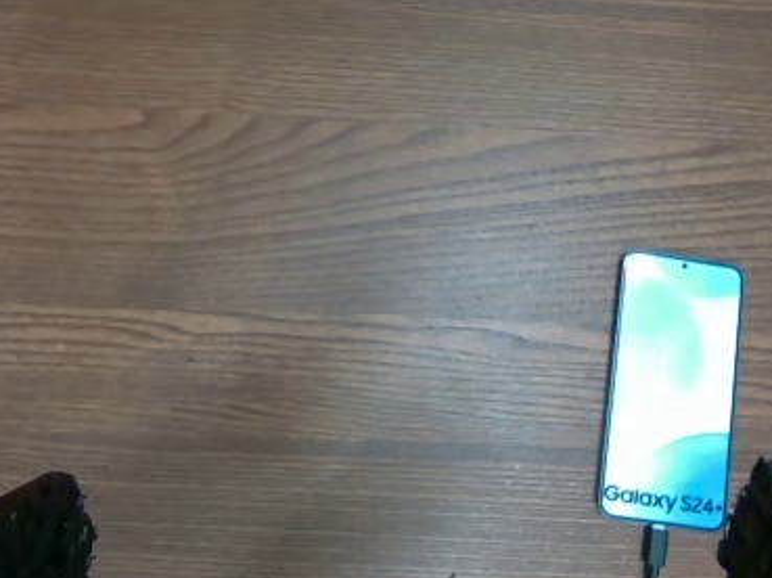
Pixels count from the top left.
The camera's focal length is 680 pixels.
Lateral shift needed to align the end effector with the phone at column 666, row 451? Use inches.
right: 5.7 inches
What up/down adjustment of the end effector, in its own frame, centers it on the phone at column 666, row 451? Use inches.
down: 7.7 inches
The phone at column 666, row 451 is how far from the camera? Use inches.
15.6 inches
